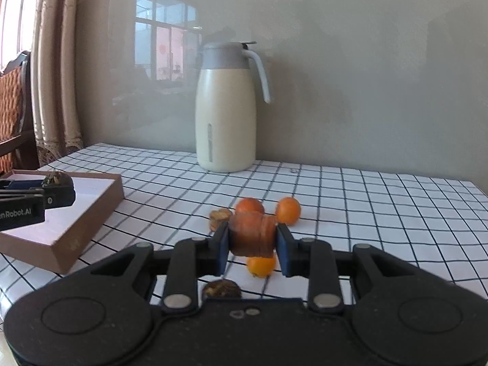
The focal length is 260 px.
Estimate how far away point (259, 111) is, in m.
0.597
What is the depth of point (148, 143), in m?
0.714
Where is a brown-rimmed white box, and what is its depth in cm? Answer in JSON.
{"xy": [51, 245], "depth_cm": 21.1}
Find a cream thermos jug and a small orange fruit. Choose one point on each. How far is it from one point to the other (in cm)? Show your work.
Cream thermos jug: at (226, 96), depth ~ 48.5 cm
Small orange fruit: at (288, 208), depth ~ 34.6 cm
Difference in the image plane ~ 22.2 cm
Depth difference = 48.5 - 34.6 = 13.9 cm
Distance = sqrt(difference in the image plane**2 + depth difference**2) = sqrt(22.2**2 + 13.9**2) = 26.2 cm
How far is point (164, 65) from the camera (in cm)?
62.3
